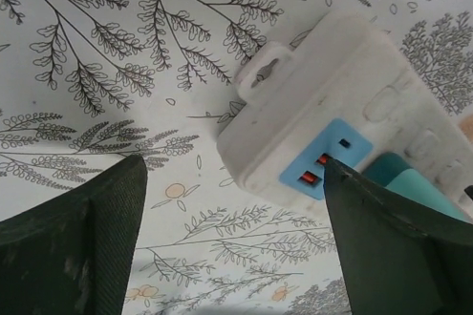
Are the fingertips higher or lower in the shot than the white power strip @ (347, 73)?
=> Lower.
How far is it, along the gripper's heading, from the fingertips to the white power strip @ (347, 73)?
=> 1.5 centimetres.
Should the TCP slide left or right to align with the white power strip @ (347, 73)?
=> Right.
